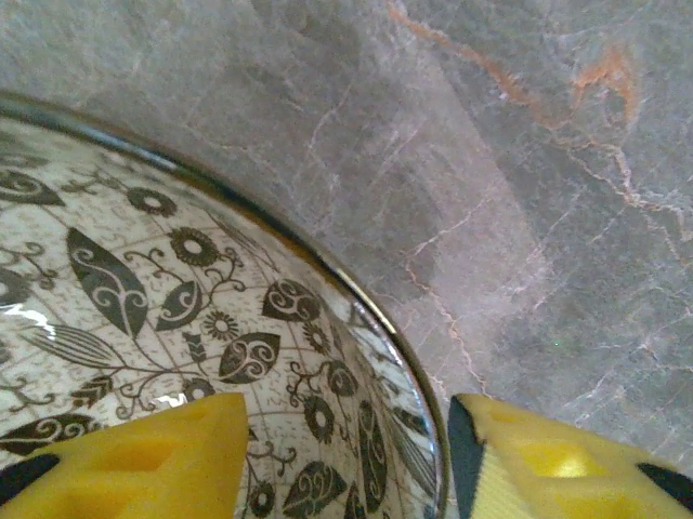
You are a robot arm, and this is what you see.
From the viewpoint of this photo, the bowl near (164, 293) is ten centimetres away.
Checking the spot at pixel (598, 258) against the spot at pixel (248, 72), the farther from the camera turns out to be the spot at pixel (598, 258).
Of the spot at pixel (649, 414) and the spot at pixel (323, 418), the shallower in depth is the spot at pixel (323, 418).
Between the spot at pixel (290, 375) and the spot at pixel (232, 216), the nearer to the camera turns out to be the spot at pixel (232, 216).
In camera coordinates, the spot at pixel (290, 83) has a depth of nine centimetres.
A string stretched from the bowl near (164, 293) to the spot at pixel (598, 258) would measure eleven centimetres.
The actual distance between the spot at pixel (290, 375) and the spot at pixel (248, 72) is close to seven centimetres.
